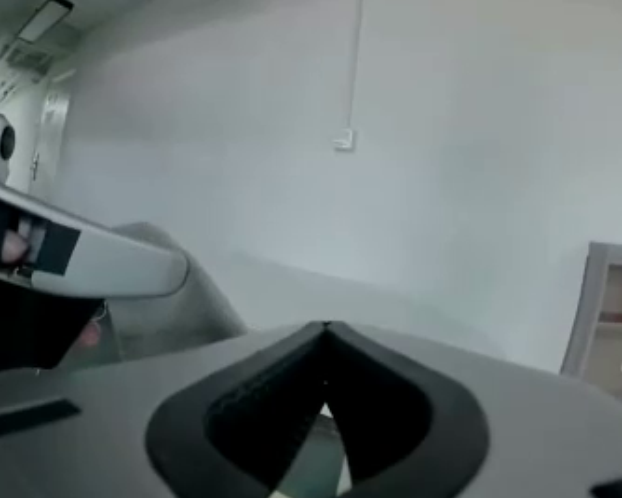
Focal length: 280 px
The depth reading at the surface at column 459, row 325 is 3 feet.
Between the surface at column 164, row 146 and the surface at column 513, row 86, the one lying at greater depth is the surface at column 164, row 146.
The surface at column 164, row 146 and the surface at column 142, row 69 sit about 3 feet from each other.
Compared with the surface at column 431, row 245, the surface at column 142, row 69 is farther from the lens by 2 feet.
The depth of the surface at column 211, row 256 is 5 feet.
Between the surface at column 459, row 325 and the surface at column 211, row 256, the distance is 4 feet.
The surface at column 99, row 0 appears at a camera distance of 5 feet.
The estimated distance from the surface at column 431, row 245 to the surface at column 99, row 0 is 10 feet.
